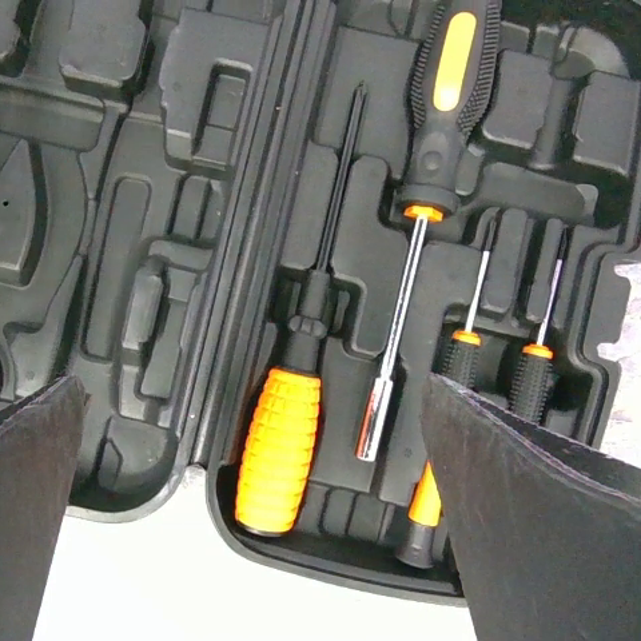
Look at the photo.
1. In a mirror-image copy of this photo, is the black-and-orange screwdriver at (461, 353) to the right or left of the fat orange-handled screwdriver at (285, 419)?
left
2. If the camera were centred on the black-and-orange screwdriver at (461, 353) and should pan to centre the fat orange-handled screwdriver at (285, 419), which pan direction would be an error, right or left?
right
